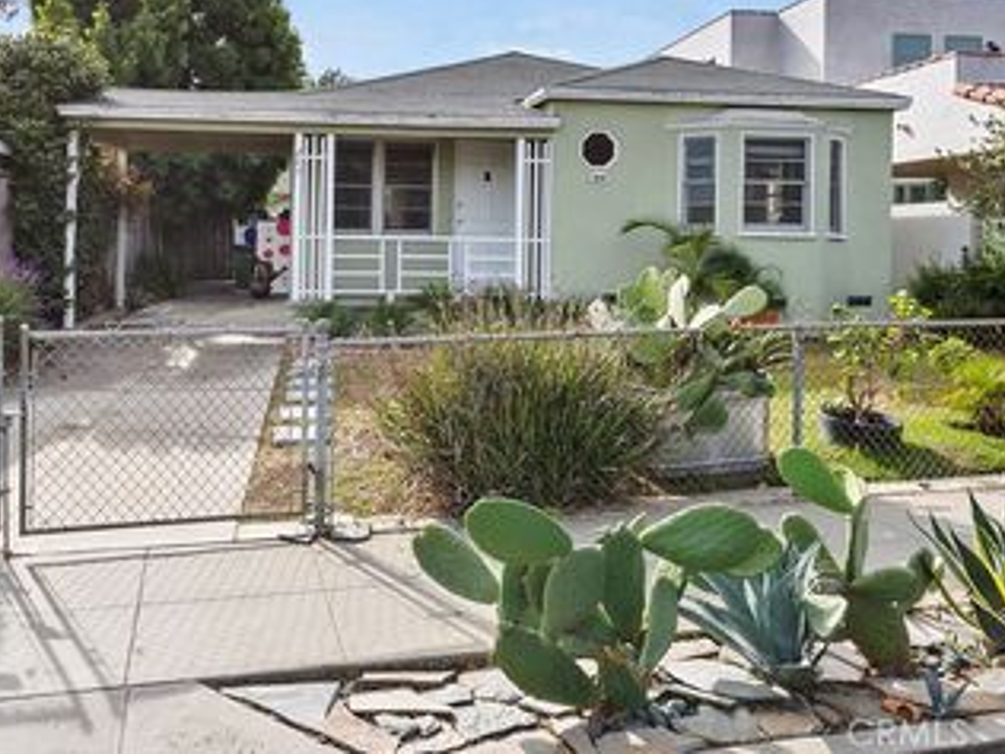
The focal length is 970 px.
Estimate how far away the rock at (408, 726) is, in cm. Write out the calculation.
Opposite edges: (375, 724), (442, 725)
True size ~ 23.5 cm
Size in pixels = sqrt((442 - 375)**2 + (725 - 724)**2) = 67 px
Distance = focal length * true size / size in pixels = 970 * 23.5 / 67 = 340.2 cm
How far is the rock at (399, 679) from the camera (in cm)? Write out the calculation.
Opposite edges: (353, 681), (456, 679)
True size ~ 39.3 cm
Size in pixels = sqrt((456 - 353)**2 + (681 - 679)**2) = 103 px
Distance = focal length * true size / size in pixels = 970 * 39.3 / 103 = 370.1 cm
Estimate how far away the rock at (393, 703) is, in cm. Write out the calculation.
Opposite edges: (345, 705), (450, 705)
True size ~ 38.3 cm
Size in pixels = 450 - 345 = 105 px
Distance = focal length * true size / size in pixels = 970 * 38.3 / 105 = 353.8 cm
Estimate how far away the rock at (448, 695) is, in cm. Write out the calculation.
Opposite edges: (422, 695), (473, 699)
True size ~ 19.0 cm
Size in pixels = sqrt((473 - 422)**2 + (699 - 695)**2) = 51 px
Distance = focal length * true size / size in pixels = 970 * 19.0 / 51 = 361.4 cm
